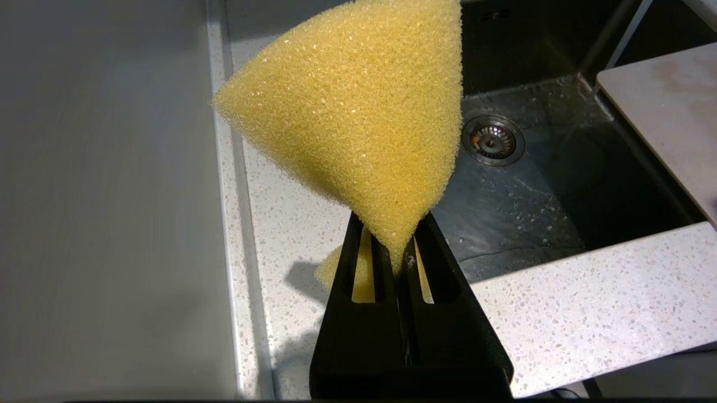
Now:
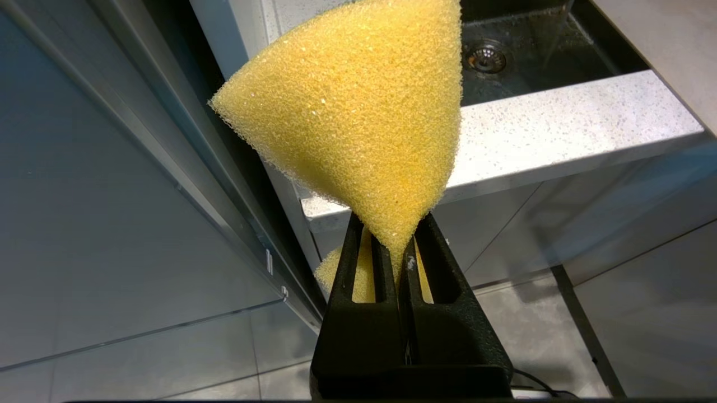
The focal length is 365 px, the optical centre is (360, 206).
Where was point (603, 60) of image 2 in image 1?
[628, 143]
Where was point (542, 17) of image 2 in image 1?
[555, 87]
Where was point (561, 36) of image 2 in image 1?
[577, 110]
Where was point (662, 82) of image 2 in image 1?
out of view
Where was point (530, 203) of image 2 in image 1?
hidden
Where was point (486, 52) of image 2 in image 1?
[492, 130]
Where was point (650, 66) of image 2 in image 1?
[705, 216]
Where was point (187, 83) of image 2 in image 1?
out of view
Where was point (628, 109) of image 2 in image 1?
[684, 287]
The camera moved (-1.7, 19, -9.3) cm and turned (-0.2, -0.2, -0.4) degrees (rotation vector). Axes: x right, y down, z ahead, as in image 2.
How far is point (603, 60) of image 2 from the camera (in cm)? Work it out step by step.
Match in image 1: (628, 143)
Lens distortion: small
Corrected for the turn = (628, 143) rotated by (0.2, 0.2, 0.4) degrees = (631, 143)
Disparity in y = 143 - 60 = 83 px
Pixels from centre = 143 - 206 = -63 px
Depth = (focal length × move down - pixels from centre × move ahead) / disparity = (365 × 19 - (-63) × (-9.3)) / 83 = (6935 - 585.9) / 83 = 6349.1 / 83 = 76.5 cm
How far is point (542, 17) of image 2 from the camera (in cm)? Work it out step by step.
Match in image 1: (555, 87)
Lens distortion: small
Corrected for the turn = (555, 87) rotated by (0.2, 0.2, 0.4) degrees = (558, 87)
Disparity in y = 87 - 17 = 70 px
Pixels from centre = 87 - 206 = -119 px
Depth = (focal length × move down - pixels from centre × move ahead) / disparity = (365 × 19 - (-119) × (-9.3)) / 70 = (6935 - 1106.7) / 70 = 5828.3 / 70 = 83.3 cm
